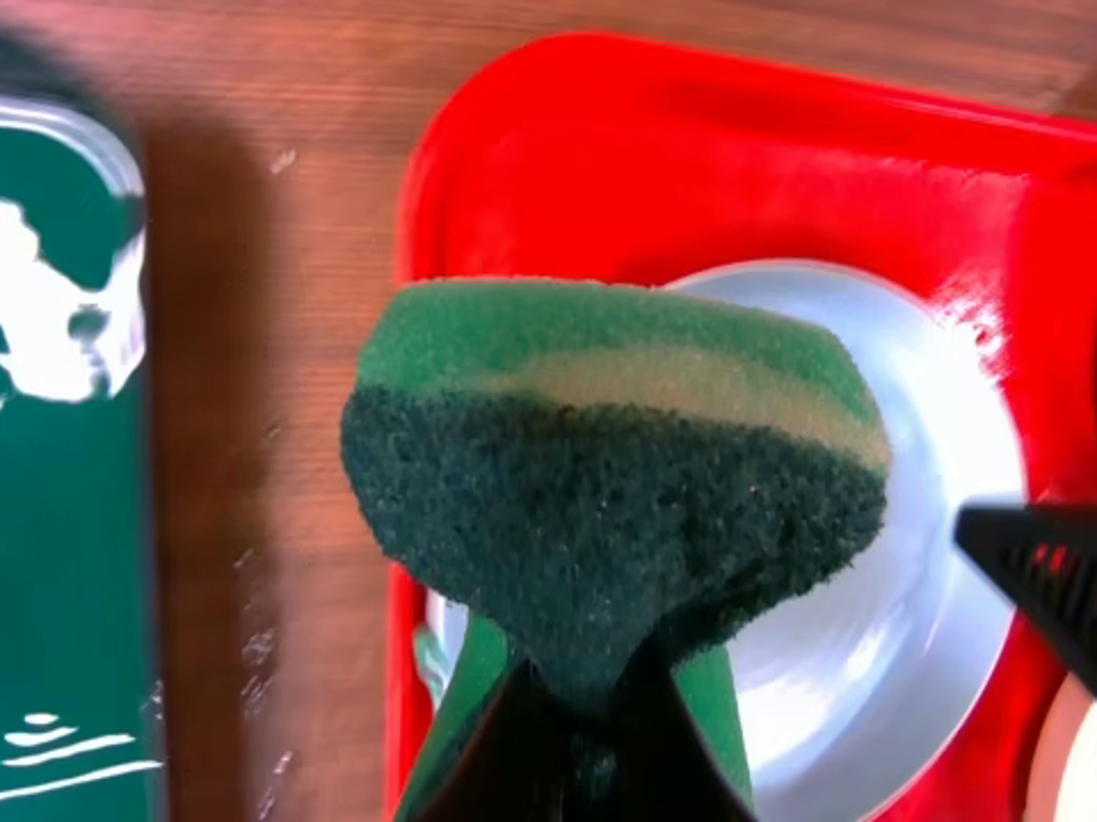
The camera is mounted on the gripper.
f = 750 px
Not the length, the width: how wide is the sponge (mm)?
52 mm
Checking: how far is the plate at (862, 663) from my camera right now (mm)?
256 mm
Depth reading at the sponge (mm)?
73 mm
